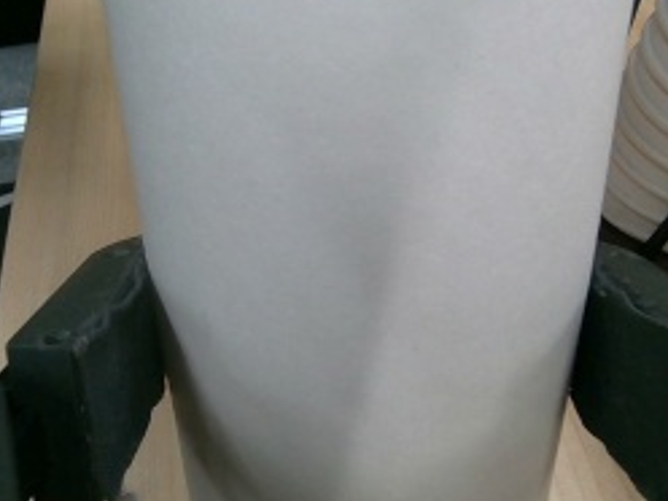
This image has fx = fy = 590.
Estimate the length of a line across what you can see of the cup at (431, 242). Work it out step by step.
Real size ≈ 5.8 cm
Opposite edges: (144, 242), (593, 242)
Size in the image = 593 − 144 = 449 px
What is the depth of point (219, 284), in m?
0.07
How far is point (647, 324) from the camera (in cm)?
7.3
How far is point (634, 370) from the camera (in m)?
0.08
